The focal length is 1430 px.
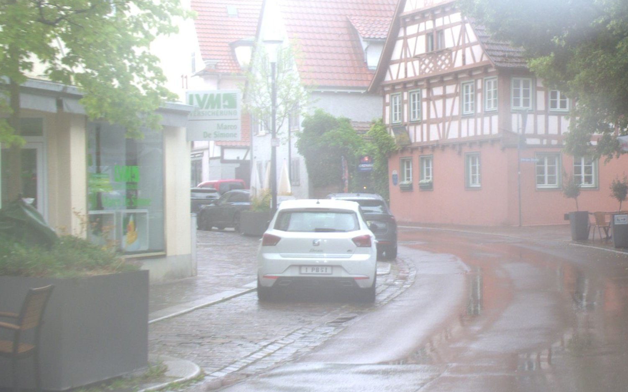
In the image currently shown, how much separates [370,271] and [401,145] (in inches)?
1429

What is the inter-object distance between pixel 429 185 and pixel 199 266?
100 feet

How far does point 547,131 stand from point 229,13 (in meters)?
34.3

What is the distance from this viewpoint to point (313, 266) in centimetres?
1993

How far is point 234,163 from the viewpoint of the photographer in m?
74.9

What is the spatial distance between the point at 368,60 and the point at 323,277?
45714 millimetres

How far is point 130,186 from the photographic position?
76.0 ft

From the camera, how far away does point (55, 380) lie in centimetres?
1071

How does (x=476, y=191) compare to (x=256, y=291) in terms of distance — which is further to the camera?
(x=476, y=191)

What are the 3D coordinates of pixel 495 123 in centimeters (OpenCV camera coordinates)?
(629, -252, 4962)

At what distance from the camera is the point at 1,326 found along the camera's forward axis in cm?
1078

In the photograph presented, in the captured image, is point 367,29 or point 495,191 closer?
point 495,191

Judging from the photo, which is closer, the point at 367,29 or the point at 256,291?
the point at 256,291

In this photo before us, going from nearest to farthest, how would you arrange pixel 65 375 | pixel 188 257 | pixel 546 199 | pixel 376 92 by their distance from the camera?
pixel 65 375
pixel 188 257
pixel 546 199
pixel 376 92

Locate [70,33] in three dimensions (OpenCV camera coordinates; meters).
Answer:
(-2.04, -1.36, 12.06)

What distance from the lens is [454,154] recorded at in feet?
172

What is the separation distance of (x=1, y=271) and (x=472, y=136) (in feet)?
134

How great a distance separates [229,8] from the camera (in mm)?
80158

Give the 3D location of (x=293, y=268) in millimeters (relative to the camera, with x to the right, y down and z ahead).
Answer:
(-280, 1005, 20001)

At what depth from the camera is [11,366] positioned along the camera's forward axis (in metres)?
10.8

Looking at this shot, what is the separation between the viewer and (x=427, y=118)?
54.3m

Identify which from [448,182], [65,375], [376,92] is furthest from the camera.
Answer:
[376,92]

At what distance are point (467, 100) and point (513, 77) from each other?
10.2 feet
